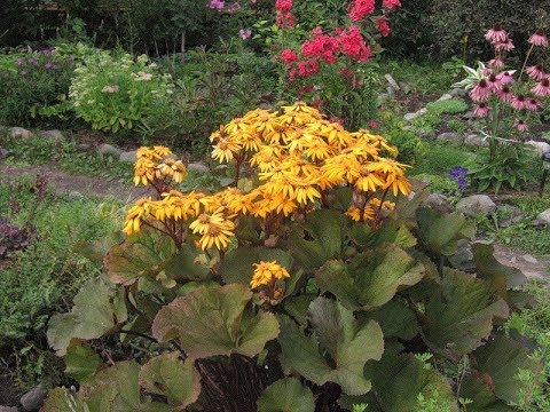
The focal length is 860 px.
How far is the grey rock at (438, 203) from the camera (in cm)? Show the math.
Edge pixels: (426, 198), (453, 208)
Physical size ≈ 19.6 cm
Apparent size = √((453 - 426)² + (208 - 198)²) = 29 px
Depth = focal length × physical size / apparent size = 860 × 19.6 / 29 = 581.2 cm
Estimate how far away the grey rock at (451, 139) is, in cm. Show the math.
Edge pixels: (437, 135), (462, 139)
Physical size ≈ 22.7 cm
Apparent size = √((462 - 437)² + (139 - 135)²) = 25 px
Depth = focal length × physical size / apparent size = 860 × 22.7 / 25 = 780.9 cm
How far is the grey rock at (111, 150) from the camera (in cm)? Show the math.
Edge pixels: (97, 147), (122, 152)
Physical size ≈ 20.6 cm
Apparent size = √((122 - 97)² + (152 - 147)²) = 25 px
Depth = focal length × physical size / apparent size = 860 × 20.6 / 25 = 708.6 cm
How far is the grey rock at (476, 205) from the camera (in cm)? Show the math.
Edge pixels: (455, 208), (495, 203)
Physical size ≈ 27.1 cm
Apparent size = √((495 - 455)² + (208 - 203)²) = 40 px
Depth = focal length × physical size / apparent size = 860 × 27.1 / 40 = 582.6 cm
